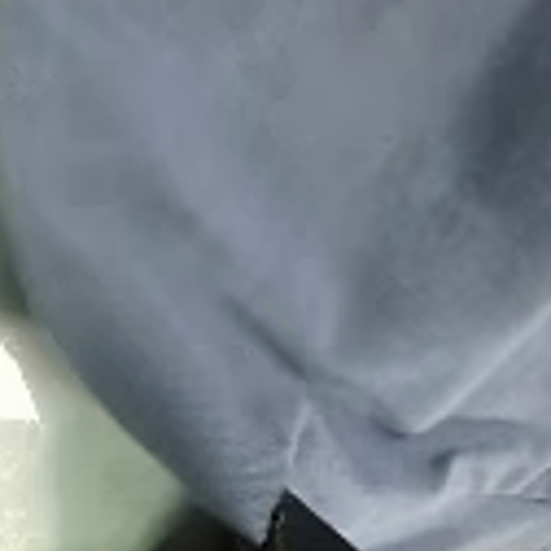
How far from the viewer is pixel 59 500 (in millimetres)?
188

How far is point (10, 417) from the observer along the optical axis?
0.556 ft

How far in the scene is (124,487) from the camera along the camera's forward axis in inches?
7.73

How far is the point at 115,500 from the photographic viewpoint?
7.76 inches
